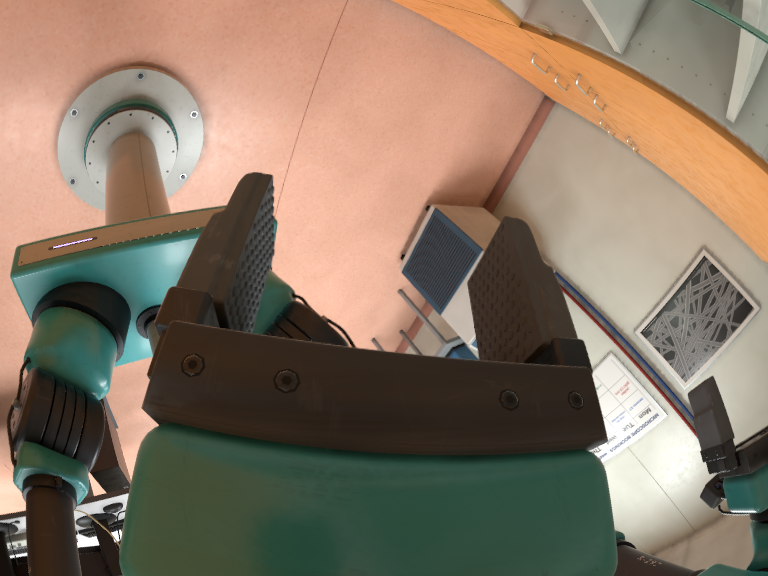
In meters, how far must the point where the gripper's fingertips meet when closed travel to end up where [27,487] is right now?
0.50

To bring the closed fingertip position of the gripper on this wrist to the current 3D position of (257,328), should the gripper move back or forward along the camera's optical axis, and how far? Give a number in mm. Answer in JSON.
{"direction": "forward", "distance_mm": 437}

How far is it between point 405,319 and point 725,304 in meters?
2.55

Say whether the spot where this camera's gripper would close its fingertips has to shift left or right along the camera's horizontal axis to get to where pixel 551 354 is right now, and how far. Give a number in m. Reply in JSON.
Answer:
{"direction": "right", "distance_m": 0.044}

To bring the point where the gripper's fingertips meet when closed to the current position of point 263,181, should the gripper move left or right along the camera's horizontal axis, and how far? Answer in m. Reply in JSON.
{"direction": "left", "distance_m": 0.037}

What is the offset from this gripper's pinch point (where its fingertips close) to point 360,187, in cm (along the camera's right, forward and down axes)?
(-12.0, 169.5, -49.7)

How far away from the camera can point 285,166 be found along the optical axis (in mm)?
1472

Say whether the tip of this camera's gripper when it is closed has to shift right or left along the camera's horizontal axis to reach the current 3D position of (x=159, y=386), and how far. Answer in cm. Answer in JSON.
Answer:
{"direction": "left", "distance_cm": 3.9}

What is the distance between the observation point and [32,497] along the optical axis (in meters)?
0.23

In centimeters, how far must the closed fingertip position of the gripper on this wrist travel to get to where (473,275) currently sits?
4.1

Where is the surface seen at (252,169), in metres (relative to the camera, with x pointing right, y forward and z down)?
(-0.542, 1.383, -0.489)

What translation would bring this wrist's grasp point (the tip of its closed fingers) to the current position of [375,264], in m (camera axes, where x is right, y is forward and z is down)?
(-0.055, 2.260, -0.135)

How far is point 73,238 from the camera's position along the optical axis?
42.7 centimetres

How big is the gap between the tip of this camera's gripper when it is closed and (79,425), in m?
0.49

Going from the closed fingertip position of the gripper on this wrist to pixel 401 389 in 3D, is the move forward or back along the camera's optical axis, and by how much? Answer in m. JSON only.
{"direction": "back", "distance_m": 0.065}

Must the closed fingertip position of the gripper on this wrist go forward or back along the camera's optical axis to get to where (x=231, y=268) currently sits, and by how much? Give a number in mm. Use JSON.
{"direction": "back", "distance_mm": 47}

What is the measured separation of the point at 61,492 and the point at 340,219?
5.767 ft

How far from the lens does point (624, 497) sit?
77.85 inches

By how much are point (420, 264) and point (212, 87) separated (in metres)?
1.61

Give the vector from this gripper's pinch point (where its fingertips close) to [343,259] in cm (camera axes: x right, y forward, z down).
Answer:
(-24.1, 202.8, -15.0)
